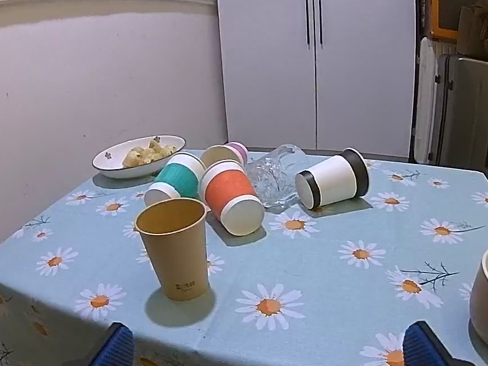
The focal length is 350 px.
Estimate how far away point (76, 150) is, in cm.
90.9
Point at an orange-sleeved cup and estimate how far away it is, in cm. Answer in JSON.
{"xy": [225, 188], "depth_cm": 43.2}
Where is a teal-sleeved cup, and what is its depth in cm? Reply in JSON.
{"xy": [178, 178], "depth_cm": 48.1}
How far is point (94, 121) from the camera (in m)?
0.96
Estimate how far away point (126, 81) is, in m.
1.07
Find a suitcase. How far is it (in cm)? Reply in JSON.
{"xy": [477, 113], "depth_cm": 101.7}
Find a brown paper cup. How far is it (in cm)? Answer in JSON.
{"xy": [181, 267], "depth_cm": 31.8}
